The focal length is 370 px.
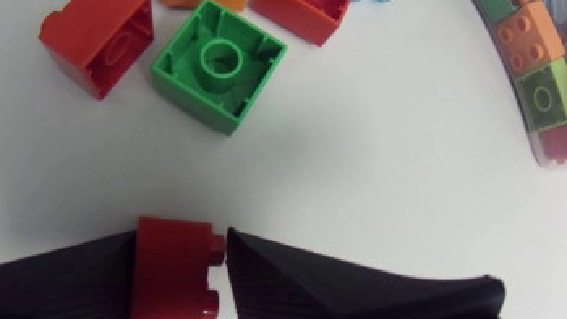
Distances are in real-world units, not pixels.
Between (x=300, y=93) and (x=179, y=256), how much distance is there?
0.253 feet

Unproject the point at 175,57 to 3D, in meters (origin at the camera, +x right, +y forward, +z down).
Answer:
(-0.034, 0.111, -0.033)

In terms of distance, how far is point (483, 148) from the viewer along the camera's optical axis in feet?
0.543

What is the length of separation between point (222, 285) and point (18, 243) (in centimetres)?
7.3

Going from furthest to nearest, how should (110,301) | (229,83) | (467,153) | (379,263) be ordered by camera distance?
(467,153), (379,263), (229,83), (110,301)

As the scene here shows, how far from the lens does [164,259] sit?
0.089m

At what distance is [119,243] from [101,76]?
0.060 metres

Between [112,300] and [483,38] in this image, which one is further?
[483,38]

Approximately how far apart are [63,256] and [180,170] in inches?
2.41

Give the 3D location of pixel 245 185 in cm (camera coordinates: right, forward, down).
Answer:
(-1.3, 12.7, 0.9)

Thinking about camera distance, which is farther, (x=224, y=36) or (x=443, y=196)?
(x=443, y=196)

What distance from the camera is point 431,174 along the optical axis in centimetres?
15.2

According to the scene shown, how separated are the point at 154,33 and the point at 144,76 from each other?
18mm

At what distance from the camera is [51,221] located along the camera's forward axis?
105mm

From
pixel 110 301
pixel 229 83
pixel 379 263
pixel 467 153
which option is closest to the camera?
pixel 110 301

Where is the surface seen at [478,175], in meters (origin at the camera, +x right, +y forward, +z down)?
(0.096, 0.162, 0.009)

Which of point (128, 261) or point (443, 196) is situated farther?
point (443, 196)

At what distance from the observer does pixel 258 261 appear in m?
0.077

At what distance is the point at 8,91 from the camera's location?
0.105 metres

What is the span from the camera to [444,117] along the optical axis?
0.523 feet

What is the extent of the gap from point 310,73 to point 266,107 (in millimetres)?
23

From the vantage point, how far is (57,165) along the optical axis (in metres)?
0.108

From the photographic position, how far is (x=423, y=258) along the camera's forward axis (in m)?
0.146
